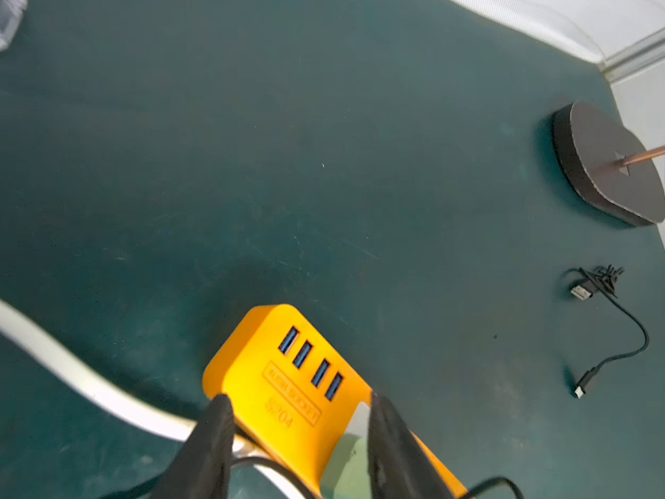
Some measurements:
Which is at less depth: the spot at [290, 345] or the spot at [316, 260]?
The spot at [290, 345]

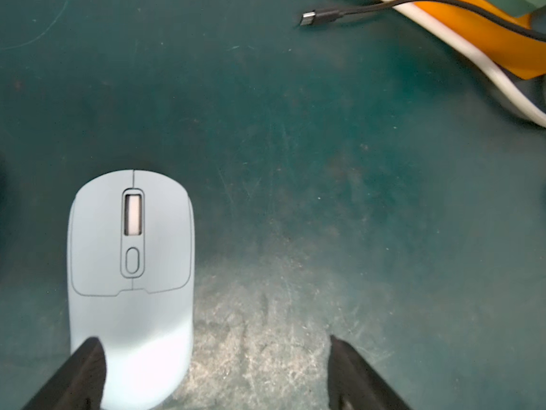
Which is at less depth: the spot at [375, 146] or the spot at [490, 137]?
The spot at [375, 146]

